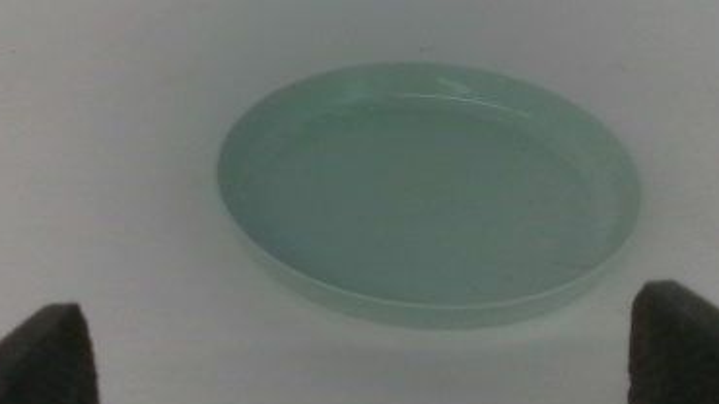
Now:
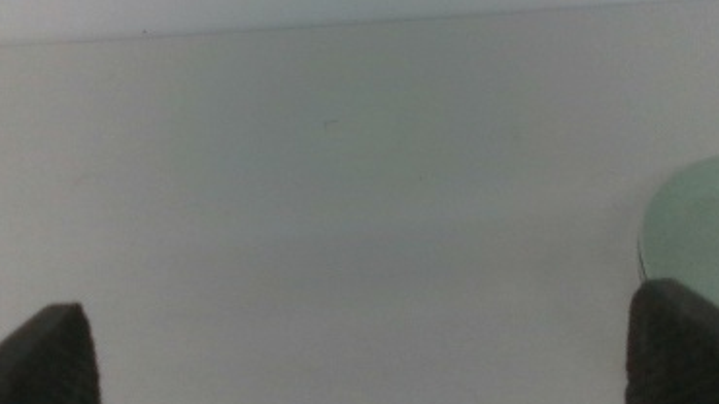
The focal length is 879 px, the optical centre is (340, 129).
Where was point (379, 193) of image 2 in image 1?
[477, 104]
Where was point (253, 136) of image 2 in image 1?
[345, 54]
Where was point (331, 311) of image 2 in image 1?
[424, 198]
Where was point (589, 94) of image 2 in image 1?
[702, 37]
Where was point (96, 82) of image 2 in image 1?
[188, 6]
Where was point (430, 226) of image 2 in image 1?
[531, 134]
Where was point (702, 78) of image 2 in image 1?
out of view
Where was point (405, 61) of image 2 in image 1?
[503, 2]
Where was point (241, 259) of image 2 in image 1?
[330, 150]
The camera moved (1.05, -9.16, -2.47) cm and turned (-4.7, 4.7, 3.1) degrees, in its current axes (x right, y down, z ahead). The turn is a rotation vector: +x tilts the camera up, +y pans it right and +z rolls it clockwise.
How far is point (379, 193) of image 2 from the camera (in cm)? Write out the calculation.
Same point in image 1: (477, 104)
Lens distortion: small
With the camera's turn undone = (477, 104) rotated by (4.7, -4.7, -3.1) degrees = (401, 27)
Parallax in y = 27 − 193 = -166 px
Pixels from centre = 27 − 129 = -102 px
Depth = (focal length × move down − pixels from centre × move ahead) ÷ parallax = (879 × (-9.16) − (-102) × (-2.47)) ÷ (-166) = (-8051.64 − 251.94) ÷ (-166) = -8303.58 ÷ (-166) = 50.0 cm
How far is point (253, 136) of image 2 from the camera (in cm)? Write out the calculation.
Same point in image 1: (345, 54)
Lens distortion: small
With the camera's turn undone = (345, 54) rotated by (4.7, -4.7, -3.1) degrees = (266, -18)
Parallax in y = -18 − 136 = -154 px
Pixels from centre = -18 − 129 = -147 px
Depth = (focal length × move down − pixels from centre × move ahead) ÷ parallax = (879 × (-9.16) − (-147) × (-2.47)) ÷ (-154) = (-8051.64 − 363.09) ÷ (-154) = -8414.73 ÷ (-154) = 54.6 cm
